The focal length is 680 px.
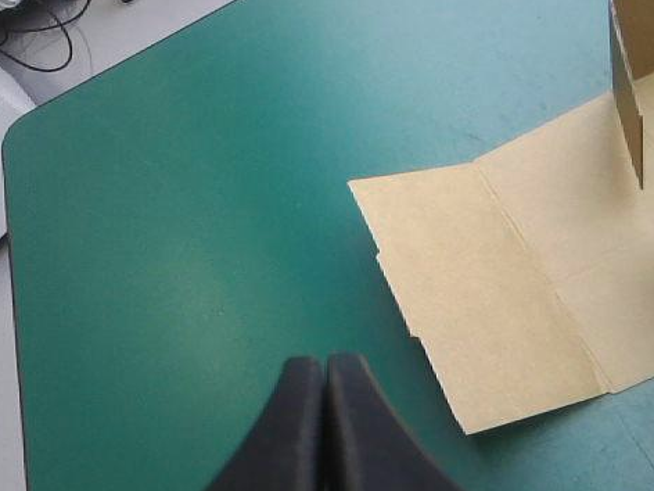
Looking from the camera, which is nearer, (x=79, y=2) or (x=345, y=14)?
(x=345, y=14)

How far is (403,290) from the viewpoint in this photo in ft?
1.307

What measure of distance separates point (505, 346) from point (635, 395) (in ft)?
0.247

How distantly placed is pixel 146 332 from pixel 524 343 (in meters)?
0.287

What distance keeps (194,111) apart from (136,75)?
0.093m

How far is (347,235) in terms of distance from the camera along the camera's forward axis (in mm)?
507

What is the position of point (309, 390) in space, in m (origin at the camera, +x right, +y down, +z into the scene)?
(-0.003, 0.021, 0.102)

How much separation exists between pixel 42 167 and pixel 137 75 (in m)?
0.127

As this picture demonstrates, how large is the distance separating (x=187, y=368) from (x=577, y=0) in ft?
1.315

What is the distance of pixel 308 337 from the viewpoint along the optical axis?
48.6 cm

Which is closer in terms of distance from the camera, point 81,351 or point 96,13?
point 81,351

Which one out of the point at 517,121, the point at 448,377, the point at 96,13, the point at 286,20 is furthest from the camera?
the point at 96,13

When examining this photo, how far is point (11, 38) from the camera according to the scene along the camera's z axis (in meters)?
2.024

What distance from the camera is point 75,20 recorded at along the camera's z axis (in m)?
1.962

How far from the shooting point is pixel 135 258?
57.1cm

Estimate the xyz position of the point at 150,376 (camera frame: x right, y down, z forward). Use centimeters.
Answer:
(-13.3, 9.9, 52.1)

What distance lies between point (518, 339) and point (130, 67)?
1.512 feet

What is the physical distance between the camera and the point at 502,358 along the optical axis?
408 millimetres

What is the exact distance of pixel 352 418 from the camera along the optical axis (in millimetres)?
94

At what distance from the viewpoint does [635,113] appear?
15.59 inches

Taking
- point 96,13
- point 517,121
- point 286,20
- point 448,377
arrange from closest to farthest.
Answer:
point 448,377 → point 517,121 → point 286,20 → point 96,13

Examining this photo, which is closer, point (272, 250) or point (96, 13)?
point (272, 250)

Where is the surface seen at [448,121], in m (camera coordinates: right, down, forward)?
(0.091, -0.094, 0.515)
